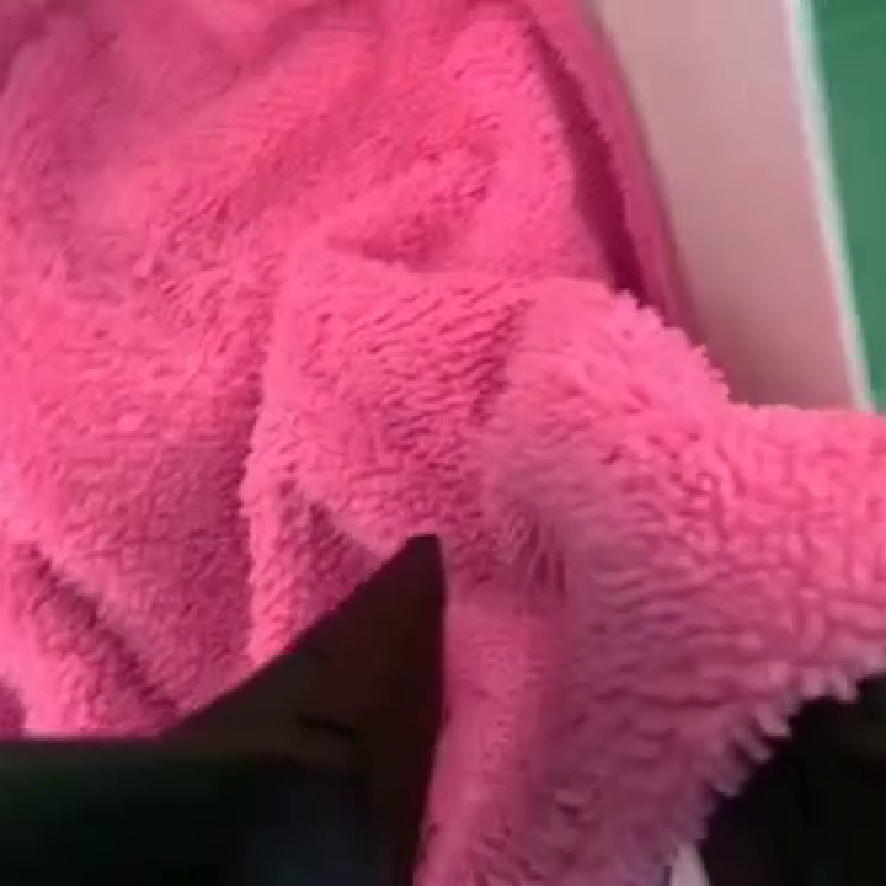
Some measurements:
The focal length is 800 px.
Q: Along the tool's pointing axis, how far past the tip is the pink towel at (x=271, y=217)? Answer in a sentence.
A: The axial distance from the jaws to the pink towel at (x=271, y=217) is 3.7cm.
Q: How far is the pink towel at (x=271, y=217) displaced sideways from the gripper fingers? Answer in a sentence.
A: With respect to the gripper tips, the lateral displacement of the pink towel at (x=271, y=217) is 4.2cm left.
Q: Given the wrist camera frame, should the end effector be moved up or down to point directly at the pink towel at (x=271, y=217)? Answer in a sentence.
A: In my own camera frame, to point at the pink towel at (x=271, y=217) I have to go up.
